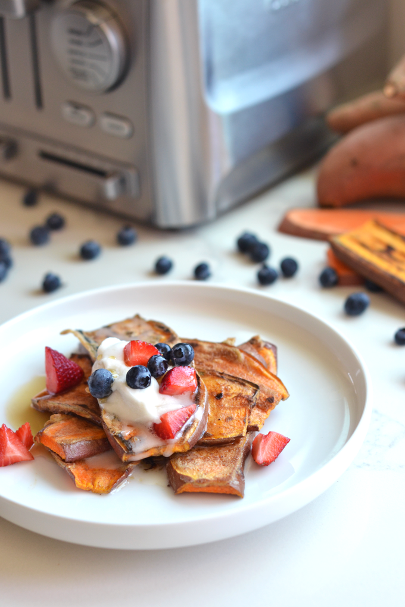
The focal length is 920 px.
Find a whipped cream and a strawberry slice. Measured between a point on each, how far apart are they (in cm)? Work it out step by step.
Whipped cream: pixel (133, 397), depth ≈ 49.0 cm
Strawberry slice: pixel (61, 371), depth ≈ 53.8 cm
Gap in the image plane ≈ 4.7 cm
Depth gap = 53.8 - 49.0 = 4.8 cm
Total distance = √(gap in the image plane² + depth gap²) = √(4.7² + 4.8²) = 6.7 cm
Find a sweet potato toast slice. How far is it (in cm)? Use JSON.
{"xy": [125, 333], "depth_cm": 57.9}
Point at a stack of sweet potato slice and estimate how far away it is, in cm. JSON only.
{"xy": [223, 430], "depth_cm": 50.3}
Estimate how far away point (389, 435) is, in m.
0.55
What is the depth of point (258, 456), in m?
0.50
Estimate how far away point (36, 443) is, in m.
0.51
